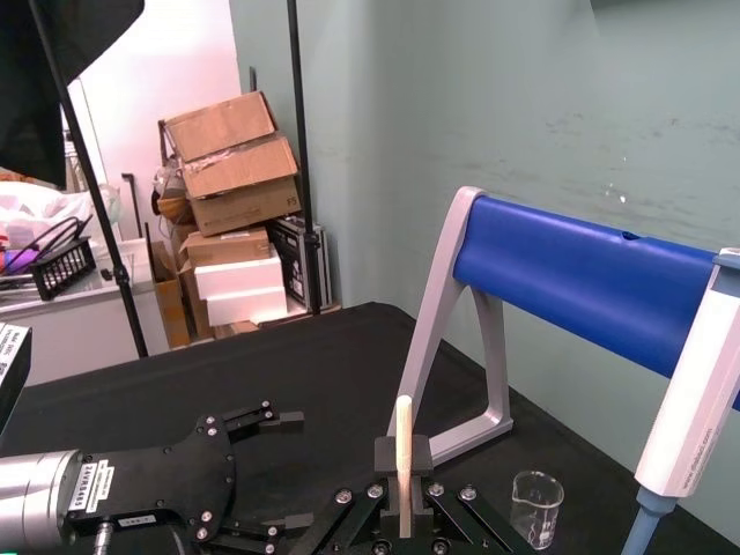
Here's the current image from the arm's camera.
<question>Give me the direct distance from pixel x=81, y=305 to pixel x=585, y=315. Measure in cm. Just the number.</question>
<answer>111.1</answer>
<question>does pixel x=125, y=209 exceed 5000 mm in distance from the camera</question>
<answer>no</answer>
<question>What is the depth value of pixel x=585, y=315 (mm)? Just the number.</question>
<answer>282</answer>
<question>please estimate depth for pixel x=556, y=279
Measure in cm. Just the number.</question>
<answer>30.1</answer>
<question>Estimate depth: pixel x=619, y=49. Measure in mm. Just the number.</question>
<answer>634</answer>
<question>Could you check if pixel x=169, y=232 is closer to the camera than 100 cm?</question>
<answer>no</answer>
